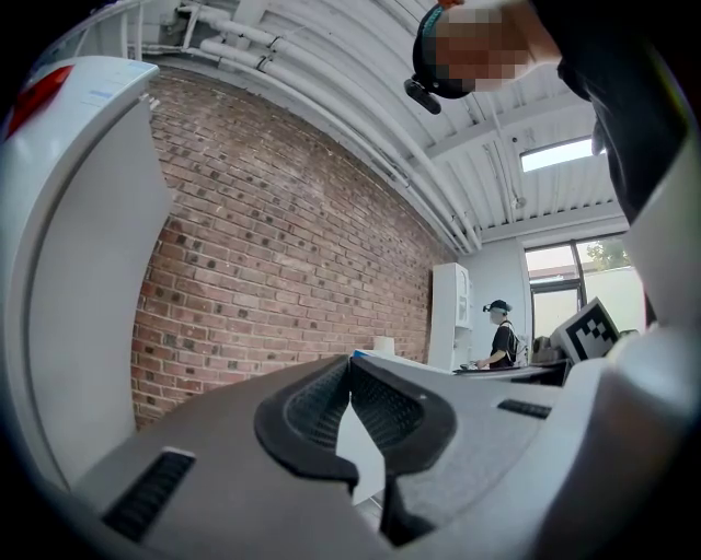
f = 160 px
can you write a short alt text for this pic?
A fisheye view from a gripper shows a brick wall, white ceiling pipes and two people wearing headgear.
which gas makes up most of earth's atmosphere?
nitrogen
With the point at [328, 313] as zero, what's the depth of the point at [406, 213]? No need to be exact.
The distance from the camera to the point at [406, 213] exceeds that to the point at [328, 313] by 71 cm.
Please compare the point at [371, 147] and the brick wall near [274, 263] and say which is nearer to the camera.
When the point at [371, 147] and the brick wall near [274, 263] are compared by distance to the camera, the closer is the brick wall near [274, 263].
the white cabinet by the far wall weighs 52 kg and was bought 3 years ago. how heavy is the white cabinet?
52 kg
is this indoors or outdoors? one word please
indoors
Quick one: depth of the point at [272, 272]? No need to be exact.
The range from the camera to the point at [272, 272] is 74 cm.
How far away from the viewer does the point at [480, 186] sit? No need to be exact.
Looking through the camera, the point at [480, 186] is about 157 cm away.
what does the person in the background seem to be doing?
working at a counter or table
